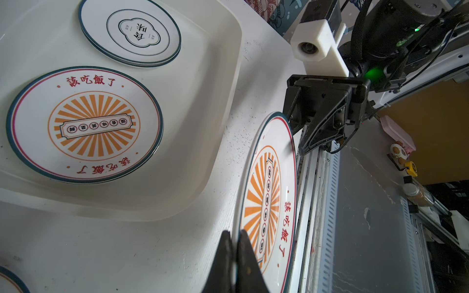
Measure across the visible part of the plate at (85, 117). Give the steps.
Actual span ≈ 17.6 cm
Edges: (84, 66), (84, 183)
Apparent span = 183 − 66 = 117 px
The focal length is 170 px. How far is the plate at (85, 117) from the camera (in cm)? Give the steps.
Distance from the camera = focal length × actual span ÷ apparent span = 170 × 17.6 ÷ 117 = 25.6 cm
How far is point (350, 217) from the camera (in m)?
0.470
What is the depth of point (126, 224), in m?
0.247
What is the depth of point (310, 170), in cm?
47.0
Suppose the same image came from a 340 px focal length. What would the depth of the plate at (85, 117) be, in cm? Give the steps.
Distance from the camera = focal length × actual span ÷ apparent span = 340 × 17.6 ÷ 117 = 51.1 cm
